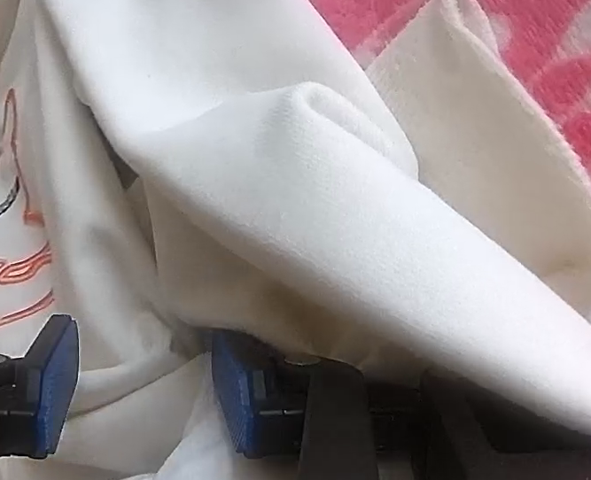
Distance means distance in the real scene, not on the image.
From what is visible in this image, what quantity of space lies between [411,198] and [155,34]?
0.344 feet

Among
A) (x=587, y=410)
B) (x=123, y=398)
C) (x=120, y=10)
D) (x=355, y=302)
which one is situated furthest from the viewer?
(x=120, y=10)

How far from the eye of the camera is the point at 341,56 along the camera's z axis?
0.473ft

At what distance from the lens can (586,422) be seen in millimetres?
77

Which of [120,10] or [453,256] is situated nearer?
[453,256]

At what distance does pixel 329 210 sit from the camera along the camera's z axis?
0.349 feet

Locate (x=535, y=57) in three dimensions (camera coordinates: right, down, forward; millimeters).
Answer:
(47, -33, 117)

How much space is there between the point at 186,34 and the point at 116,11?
0.106ft

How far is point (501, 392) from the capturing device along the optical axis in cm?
8.4

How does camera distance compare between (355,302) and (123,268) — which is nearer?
(355,302)

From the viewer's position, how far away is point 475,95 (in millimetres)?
119

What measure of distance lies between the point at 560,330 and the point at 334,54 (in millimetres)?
85

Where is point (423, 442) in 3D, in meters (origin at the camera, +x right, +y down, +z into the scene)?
(0.018, 0.027, 0.086)

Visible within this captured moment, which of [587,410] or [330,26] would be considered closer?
[587,410]

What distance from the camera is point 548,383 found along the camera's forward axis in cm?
8.1

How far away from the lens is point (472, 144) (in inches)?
4.55

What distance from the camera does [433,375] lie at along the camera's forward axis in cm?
9.6

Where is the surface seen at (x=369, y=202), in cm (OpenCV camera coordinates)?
(1.2, -0.6, 10.4)

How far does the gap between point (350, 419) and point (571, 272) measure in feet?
0.15

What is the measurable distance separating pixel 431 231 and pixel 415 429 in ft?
0.10

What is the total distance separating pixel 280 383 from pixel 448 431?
0.03 metres

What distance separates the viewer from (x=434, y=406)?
87mm

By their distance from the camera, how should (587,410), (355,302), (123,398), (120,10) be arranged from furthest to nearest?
(120,10)
(123,398)
(355,302)
(587,410)
